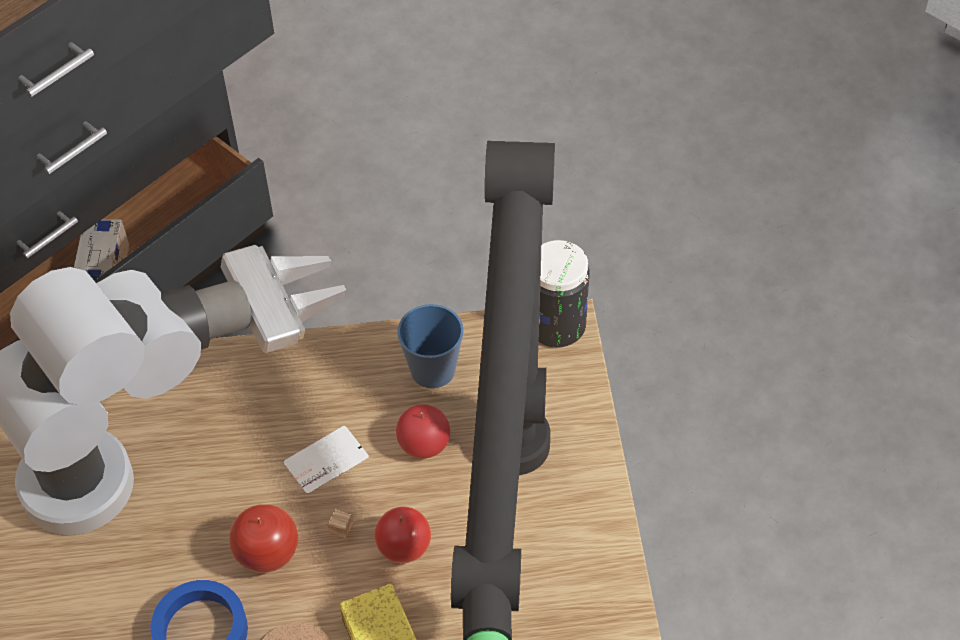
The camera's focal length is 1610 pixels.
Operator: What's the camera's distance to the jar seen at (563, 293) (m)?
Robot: 1.88
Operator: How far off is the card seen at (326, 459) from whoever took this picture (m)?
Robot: 1.88
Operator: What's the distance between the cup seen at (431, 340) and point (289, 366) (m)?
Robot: 0.18
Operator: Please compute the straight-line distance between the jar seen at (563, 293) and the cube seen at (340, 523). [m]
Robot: 0.37
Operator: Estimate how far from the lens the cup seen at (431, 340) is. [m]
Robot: 1.95
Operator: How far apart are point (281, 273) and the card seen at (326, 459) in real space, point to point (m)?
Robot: 0.22
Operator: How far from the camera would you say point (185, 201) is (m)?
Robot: 2.91
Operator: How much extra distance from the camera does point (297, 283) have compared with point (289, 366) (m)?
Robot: 0.85
